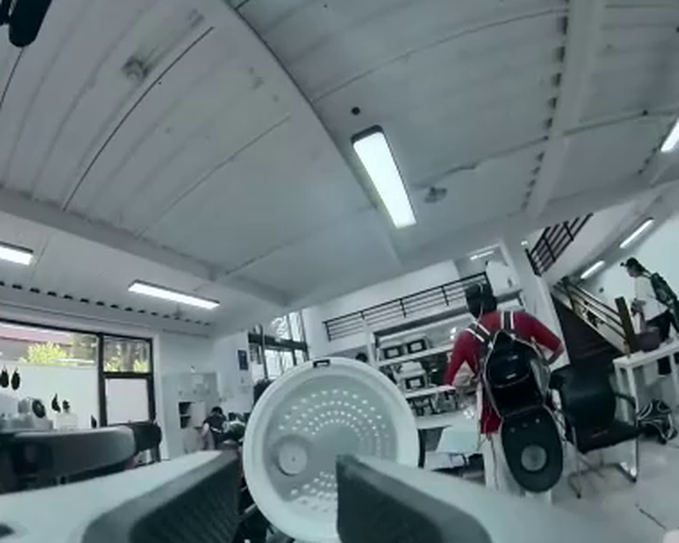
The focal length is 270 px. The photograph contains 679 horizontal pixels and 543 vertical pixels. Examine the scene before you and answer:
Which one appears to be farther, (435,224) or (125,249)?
(435,224)

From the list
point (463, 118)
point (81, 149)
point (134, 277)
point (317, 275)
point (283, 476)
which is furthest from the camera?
point (317, 275)

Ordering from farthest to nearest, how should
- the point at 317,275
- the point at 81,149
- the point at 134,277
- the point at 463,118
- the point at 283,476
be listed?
the point at 317,275 > the point at 134,277 > the point at 463,118 > the point at 81,149 > the point at 283,476

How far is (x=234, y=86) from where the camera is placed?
1392mm

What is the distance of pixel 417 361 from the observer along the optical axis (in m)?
3.045

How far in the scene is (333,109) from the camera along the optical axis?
173.3cm

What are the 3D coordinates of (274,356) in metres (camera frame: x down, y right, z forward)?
(1.531, -1.172, 4.623)

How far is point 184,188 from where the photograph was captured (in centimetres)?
191.9

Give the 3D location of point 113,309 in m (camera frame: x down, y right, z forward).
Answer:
(0.453, -3.392, 3.207)

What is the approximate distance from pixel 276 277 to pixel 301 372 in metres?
3.448

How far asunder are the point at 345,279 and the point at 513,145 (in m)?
2.667

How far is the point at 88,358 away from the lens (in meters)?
2.827

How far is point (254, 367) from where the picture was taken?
179.25 inches

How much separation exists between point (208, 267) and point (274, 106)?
2.097 m

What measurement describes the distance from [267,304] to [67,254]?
2865 millimetres

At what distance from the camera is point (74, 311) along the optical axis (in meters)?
2.643

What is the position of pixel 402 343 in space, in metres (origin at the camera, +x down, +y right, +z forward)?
(0.846, 0.776, 3.168)

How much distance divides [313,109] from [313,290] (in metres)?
2.971

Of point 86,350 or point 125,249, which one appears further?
point 86,350

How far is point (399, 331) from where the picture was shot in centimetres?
342.6

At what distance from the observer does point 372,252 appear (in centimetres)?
368.6

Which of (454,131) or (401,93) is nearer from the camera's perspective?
(401,93)

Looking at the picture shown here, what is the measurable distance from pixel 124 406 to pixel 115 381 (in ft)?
1.417
